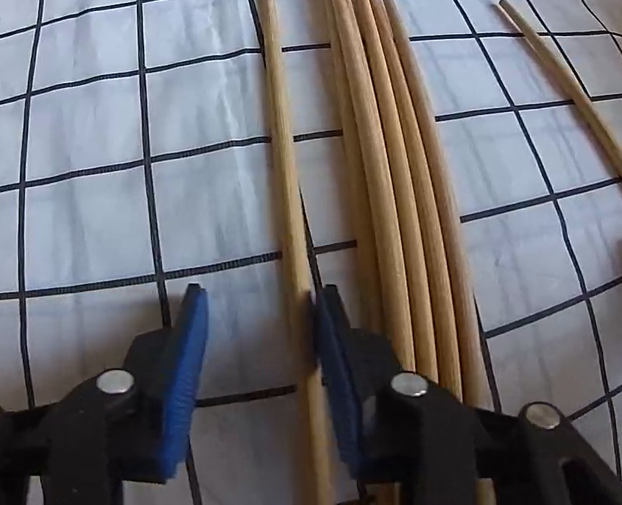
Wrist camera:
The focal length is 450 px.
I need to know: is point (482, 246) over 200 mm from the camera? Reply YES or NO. NO
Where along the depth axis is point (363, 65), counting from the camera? Roughly 151 mm from the viewpoint.
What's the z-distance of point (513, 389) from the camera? 131 mm.
